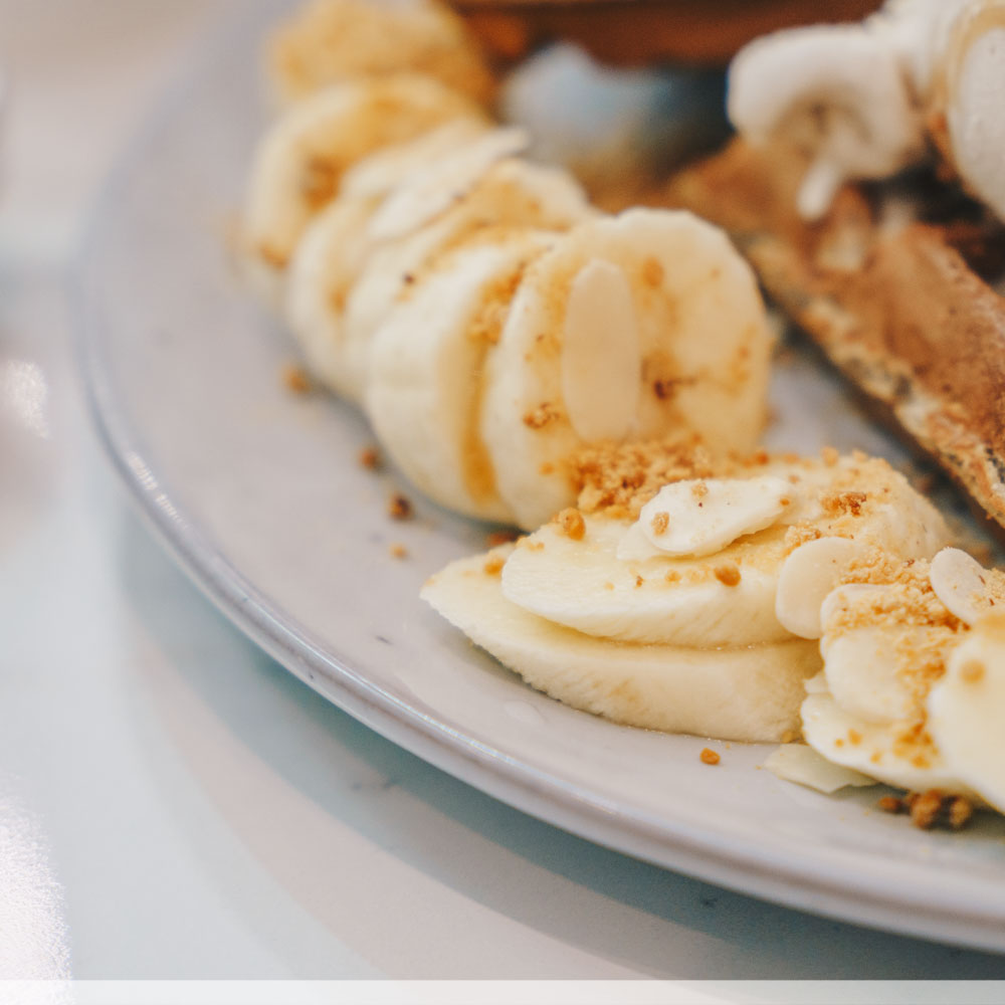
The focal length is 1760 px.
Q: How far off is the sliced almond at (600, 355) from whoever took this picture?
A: 0.199 m
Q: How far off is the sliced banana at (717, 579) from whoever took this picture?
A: 0.176 m
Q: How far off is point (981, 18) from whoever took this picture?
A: 0.201 m
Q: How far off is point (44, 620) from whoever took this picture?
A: 0.213 m
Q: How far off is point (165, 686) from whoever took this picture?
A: 0.203 m
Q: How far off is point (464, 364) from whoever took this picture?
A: 0.198 m
